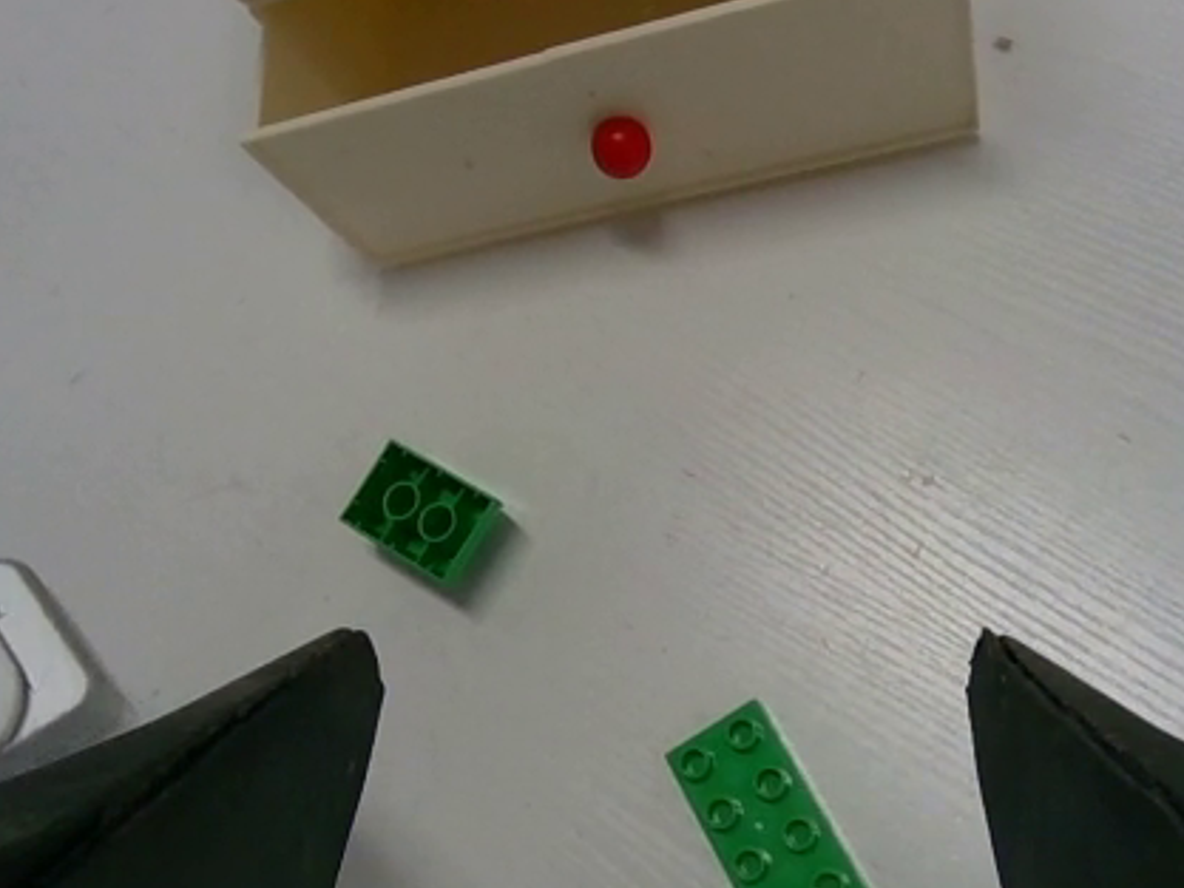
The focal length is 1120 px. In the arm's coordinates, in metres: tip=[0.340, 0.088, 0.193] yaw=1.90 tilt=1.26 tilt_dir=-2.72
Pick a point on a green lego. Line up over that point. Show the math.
Green lego: pixel (796, 880)
Spot straight below the gripper: (861, 813)
Offset right in the picture ≈ -0.018 m
Offset up in the picture ≈ -0.018 m
Picture right, in the arm's axes = (cos(yaw), sin(yaw)) = (cos(1.90), sin(1.90)) = (-0.323, 0.946)
Picture up, in the arm's axes = (-sin(yaw), cos(yaw)) = (-0.946, -0.323)
Move = offset right × picture right + offset up × picture up = -0.018 × (-0.323, 0.946) + (-0.018) × (-0.946, -0.323) = (0.023, -0.011) m
Goal = tip + move = (0.340, 0.088) + (0.023, -0.011) = (0.363, 0.077) m
Length of the move = √(0.023² + (-0.011)²) = 0.025 m
Lined up already (within 0.02 m)? 0.025 ≥ 0.02, so no
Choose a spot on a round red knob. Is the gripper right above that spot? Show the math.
Round red knob: pixel (620, 137)
Spot straight below the gripper: (861, 813)
Offset right in the picture ≈ -0.060 m
Offset up in the picture ≈ 0.202 m
Picture right, in the arm's axes = (cos(yaw), sin(yaw)) = (cos(1.90), sin(1.90)) = (-0.323, 0.946)
Picture up, in the arm's axes = (-sin(yaw), cos(yaw)) = (-0.946, -0.323)
Move = offset right × picture right + offset up × picture up = -0.060 × (-0.323, 0.946) + 0.202 × (-0.946, -0.323) = (-0.172, -0.122) m
Goal = tip + move = (0.340, 0.088) + (-0.172, -0.122) = (0.168, -0.034) m
Length of the move = √((-0.172)² + (-0.122)²) = 0.211 m
Lined up (within 0.02 m)? 0.211 ≥ 0.02, so no
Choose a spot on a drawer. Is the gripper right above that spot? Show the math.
Drawer: pixel (765, 9)
Spot straight below the gripper: (861, 813)
Offset right in the picture ≈ -0.006 m
Offset up in the picture ≈ 0.207 m
Picture right, in the arm's axes = (cos(yaw), sin(yaw)) = (cos(1.90), sin(1.90)) = (-0.323, 0.946)
Picture up, in the arm's axes = (-sin(yaw), cos(yaw)) = (-0.946, -0.323)
Move = offset right × picture right + offset up × picture up = -0.006 × (-0.323, 0.946) + 0.207 × (-0.946, -0.323) = (-0.194, -0.073) m
Goal = tip + move = (0.340, 0.088) + (-0.194, -0.073) = (0.146, 0.015) m
Length of the move = √((-0.194)² + (-0.073)²) = 0.207 m
Lined up (within 0.02 m)? 0.207 ≥ 0.02, so no
